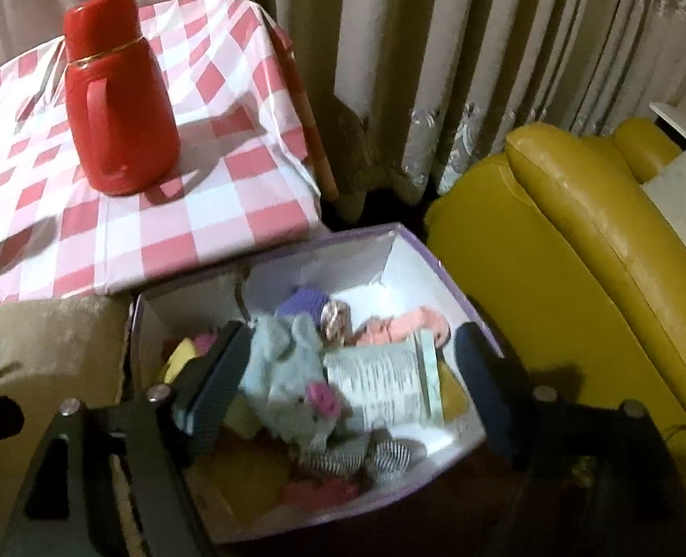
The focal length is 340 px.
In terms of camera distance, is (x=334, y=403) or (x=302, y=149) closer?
(x=334, y=403)

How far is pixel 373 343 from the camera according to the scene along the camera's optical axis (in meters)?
0.358

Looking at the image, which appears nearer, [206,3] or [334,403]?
[334,403]

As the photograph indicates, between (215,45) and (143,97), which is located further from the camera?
(215,45)

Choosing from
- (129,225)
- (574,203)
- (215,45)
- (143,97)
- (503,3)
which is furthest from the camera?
(503,3)

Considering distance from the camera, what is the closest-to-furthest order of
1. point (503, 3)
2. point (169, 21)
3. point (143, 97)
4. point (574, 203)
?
point (143, 97) < point (574, 203) < point (169, 21) < point (503, 3)

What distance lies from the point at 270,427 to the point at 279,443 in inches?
2.80

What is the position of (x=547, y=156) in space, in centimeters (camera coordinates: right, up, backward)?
(30.3, 17.2, -40.6)

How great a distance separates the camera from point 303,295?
1.248 ft

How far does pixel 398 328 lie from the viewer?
0.366 m

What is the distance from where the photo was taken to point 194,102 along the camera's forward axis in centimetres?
45.0

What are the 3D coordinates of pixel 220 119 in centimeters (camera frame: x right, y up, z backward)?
(-18.2, 22.7, -42.7)

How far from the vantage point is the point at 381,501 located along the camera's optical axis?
20.8 centimetres

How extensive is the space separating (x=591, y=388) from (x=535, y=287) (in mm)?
205

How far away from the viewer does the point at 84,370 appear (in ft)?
0.589

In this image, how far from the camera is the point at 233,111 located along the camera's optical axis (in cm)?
42.9

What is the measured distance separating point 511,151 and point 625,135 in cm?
66.9

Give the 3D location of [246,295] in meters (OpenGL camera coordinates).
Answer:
(-0.106, -0.020, -0.361)

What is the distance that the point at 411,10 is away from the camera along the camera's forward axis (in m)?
0.570

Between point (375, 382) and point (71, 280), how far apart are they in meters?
0.315

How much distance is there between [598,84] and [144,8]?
160.3cm

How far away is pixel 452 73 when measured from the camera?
704mm

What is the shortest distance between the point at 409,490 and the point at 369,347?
0.488ft
